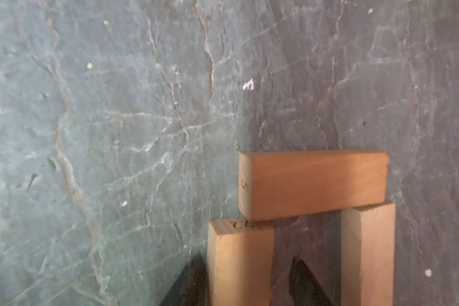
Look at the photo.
- To point the jaws dead-on at the crosswise plank seen at (312, 181), how much should they move horizontally and vertically in the tool frame in cm? Digits only. Positive means right and down.
= (3.1, -2.9)
- How far does the hand need to go straight ahead to be even with the crosswise plank seen at (312, 181) in cm? Digits only.
= 2.2
